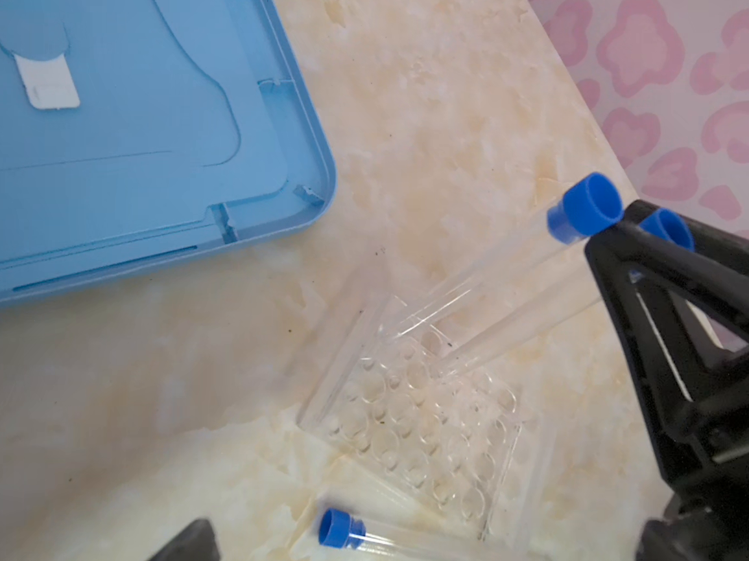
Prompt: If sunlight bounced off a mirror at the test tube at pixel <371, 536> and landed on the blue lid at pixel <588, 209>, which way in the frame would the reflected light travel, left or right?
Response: right

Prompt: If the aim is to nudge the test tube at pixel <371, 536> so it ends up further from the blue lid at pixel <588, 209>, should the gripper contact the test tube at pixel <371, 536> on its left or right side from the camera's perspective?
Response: right

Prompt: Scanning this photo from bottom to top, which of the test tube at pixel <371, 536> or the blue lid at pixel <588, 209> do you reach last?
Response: the blue lid

